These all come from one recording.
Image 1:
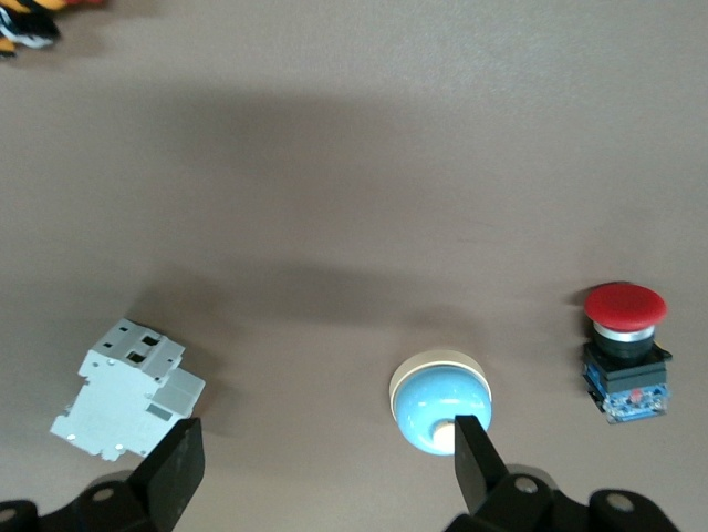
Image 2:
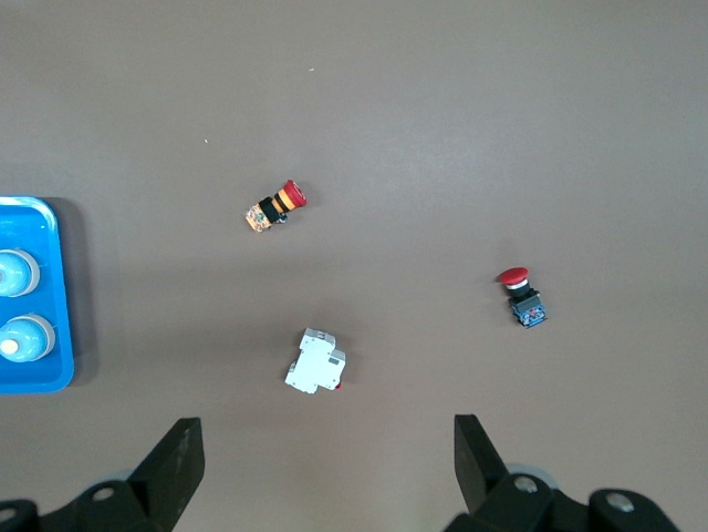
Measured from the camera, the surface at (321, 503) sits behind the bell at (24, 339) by 3.5 in.
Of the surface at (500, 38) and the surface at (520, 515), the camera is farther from the surface at (500, 38).
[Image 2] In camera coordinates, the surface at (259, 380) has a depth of 24.2 in.
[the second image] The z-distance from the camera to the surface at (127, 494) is 4.1 in.
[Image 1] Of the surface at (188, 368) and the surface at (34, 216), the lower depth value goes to the surface at (34, 216).
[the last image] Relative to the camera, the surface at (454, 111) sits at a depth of 22.2 in.
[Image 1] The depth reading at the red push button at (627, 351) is 9.1 in.
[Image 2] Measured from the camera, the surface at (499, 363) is 24.3 in away.
